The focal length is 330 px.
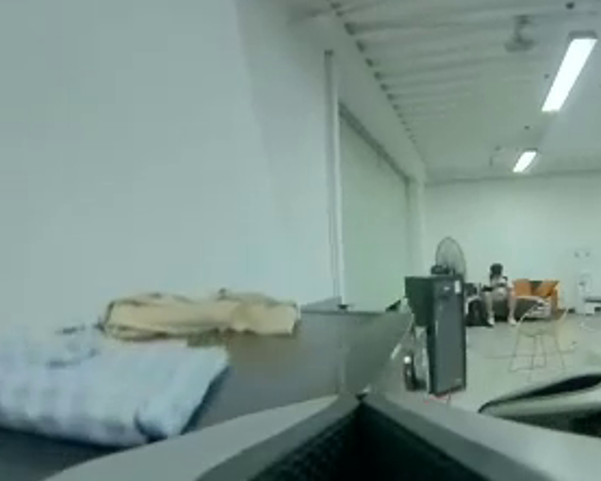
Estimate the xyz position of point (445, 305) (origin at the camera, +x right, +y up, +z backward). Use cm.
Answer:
(116.9, -53.8, -248.2)

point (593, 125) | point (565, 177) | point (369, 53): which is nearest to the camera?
point (369, 53)

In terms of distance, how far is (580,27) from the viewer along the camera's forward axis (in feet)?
5.064

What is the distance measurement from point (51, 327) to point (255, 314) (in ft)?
1.698

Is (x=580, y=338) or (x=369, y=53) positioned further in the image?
(x=580, y=338)

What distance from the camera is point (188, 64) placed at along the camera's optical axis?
3.282 feet

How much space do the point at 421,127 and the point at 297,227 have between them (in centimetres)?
275.2

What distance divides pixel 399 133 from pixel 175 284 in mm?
3464

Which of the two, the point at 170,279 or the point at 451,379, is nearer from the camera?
the point at 170,279

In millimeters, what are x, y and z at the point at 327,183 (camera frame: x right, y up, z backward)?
(164, 350, -2009)

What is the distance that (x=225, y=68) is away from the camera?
1.164 m

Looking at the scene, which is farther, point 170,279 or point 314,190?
point 314,190

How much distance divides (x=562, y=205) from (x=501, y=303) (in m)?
1.970

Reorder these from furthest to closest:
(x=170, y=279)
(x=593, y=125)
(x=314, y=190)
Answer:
(x=593, y=125)
(x=314, y=190)
(x=170, y=279)

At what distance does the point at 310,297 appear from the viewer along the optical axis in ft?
5.648

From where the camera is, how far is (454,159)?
4531 mm

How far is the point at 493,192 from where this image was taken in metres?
4.911

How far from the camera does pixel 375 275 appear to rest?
3.369m

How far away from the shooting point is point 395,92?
2.845m

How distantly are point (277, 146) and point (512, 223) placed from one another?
4.879 m

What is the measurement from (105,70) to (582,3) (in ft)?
8.240

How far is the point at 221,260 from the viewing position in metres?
1.138

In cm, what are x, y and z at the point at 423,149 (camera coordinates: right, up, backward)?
(171.3, 130.7, -434.1)
